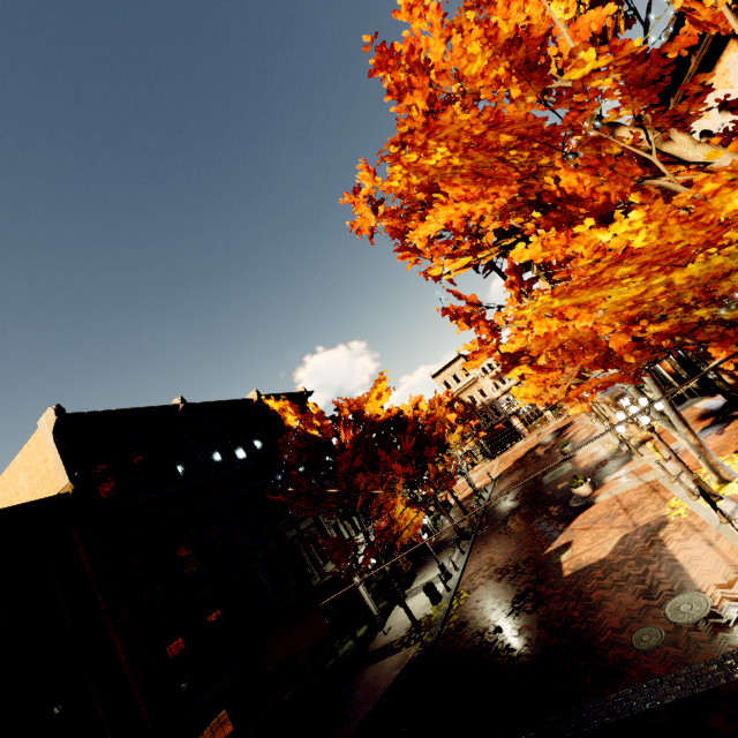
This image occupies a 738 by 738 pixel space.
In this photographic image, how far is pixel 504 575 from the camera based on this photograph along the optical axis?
1560 cm

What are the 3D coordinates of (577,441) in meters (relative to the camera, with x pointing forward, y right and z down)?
(29.05, 16.38, 5.67)

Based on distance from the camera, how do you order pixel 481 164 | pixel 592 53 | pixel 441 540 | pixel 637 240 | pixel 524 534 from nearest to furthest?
pixel 592 53, pixel 637 240, pixel 481 164, pixel 524 534, pixel 441 540

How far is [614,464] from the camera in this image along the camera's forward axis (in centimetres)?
1930

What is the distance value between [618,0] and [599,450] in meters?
24.2

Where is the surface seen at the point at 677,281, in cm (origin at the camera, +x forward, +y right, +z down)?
(323, 270, -76)

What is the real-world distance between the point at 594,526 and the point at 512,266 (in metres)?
10.7

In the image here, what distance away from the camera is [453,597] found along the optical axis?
55.0 feet

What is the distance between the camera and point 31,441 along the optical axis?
1365 cm

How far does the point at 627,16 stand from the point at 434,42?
2.17 meters

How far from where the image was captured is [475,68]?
11.2ft

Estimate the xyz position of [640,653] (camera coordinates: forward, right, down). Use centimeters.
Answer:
(797, 587, 614)

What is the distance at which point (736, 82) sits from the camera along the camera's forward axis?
23.4 feet

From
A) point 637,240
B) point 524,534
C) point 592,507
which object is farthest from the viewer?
point 524,534

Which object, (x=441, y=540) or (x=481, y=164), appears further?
(x=441, y=540)

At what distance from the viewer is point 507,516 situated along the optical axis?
22875 millimetres

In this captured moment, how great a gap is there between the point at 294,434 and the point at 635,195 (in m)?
15.3

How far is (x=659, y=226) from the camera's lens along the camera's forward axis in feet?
9.16

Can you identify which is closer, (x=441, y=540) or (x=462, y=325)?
(x=462, y=325)

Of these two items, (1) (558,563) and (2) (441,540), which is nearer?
(1) (558,563)

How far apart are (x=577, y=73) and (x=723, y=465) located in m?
13.7

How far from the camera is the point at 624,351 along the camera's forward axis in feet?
13.4

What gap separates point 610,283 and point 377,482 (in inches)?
641
